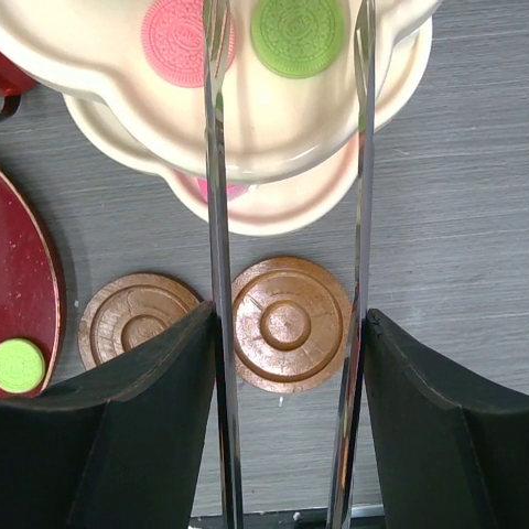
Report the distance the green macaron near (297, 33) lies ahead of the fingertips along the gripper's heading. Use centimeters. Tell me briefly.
13.0 cm along the approach axis.
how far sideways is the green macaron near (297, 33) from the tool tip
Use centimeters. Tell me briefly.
Approximately 0.2 cm to the right.
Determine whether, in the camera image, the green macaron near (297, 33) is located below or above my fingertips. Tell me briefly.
The green macaron near (297, 33) appears above the fingertips in the camera image.
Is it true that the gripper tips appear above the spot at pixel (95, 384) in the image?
Yes.
